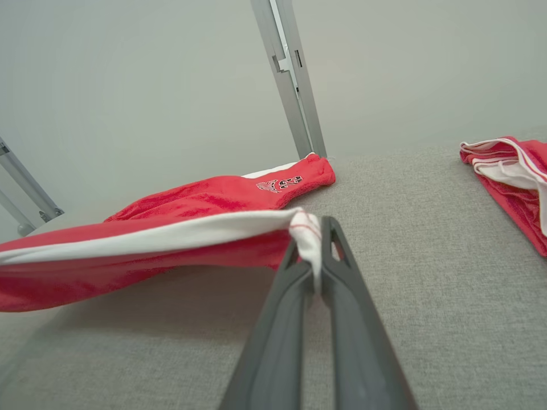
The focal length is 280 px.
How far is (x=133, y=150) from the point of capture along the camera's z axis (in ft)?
2.94

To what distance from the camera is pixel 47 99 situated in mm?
871

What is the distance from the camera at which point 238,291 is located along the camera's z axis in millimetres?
241

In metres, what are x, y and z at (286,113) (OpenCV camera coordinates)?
(0.037, -0.228, 0.698)

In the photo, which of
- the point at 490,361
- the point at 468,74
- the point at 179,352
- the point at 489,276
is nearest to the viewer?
the point at 490,361

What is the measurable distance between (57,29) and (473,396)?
103.1 cm

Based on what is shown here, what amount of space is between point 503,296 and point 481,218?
0.255 ft

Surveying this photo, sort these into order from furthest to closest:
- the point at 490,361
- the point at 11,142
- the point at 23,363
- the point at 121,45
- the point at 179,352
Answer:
1. the point at 11,142
2. the point at 121,45
3. the point at 23,363
4. the point at 179,352
5. the point at 490,361

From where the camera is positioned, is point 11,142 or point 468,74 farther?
point 11,142

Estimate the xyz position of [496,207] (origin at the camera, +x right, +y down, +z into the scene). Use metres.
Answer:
(0.195, 0.002, 0.220)

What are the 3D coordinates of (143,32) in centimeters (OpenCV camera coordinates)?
(-30.0, -40.3, 68.0)

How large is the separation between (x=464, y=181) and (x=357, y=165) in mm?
139

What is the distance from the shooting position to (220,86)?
707mm

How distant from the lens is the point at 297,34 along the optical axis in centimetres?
58.9

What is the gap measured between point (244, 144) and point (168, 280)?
55.1 cm

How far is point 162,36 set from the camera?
2.213 ft

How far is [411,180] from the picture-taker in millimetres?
297

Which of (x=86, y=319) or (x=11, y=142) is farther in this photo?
(x=11, y=142)

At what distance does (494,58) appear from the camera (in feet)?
1.64

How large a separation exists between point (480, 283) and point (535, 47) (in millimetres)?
599

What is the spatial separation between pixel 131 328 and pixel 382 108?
24.47 inches

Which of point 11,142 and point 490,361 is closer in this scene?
point 490,361

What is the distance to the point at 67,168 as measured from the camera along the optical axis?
1017 mm
